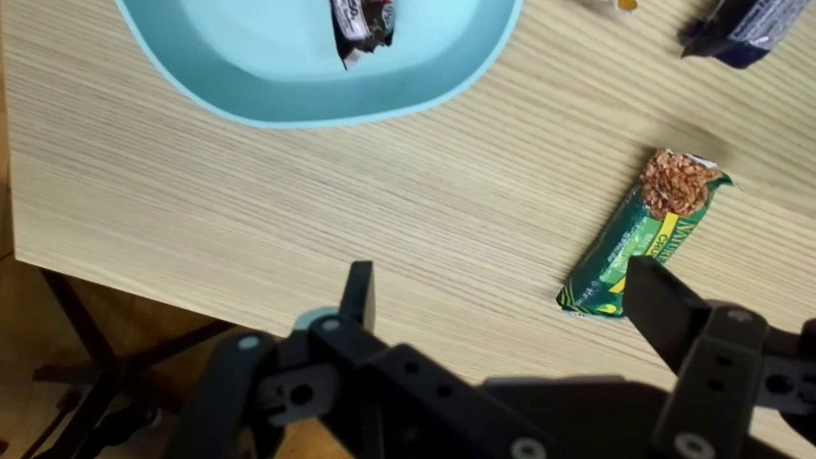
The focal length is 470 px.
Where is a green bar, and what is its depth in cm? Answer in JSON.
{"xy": [637, 232], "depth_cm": 28.4}
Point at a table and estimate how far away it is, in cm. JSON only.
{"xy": [318, 191], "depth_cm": 30.0}
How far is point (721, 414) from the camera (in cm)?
7.9
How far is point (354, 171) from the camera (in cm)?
29.2
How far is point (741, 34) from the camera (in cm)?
22.6
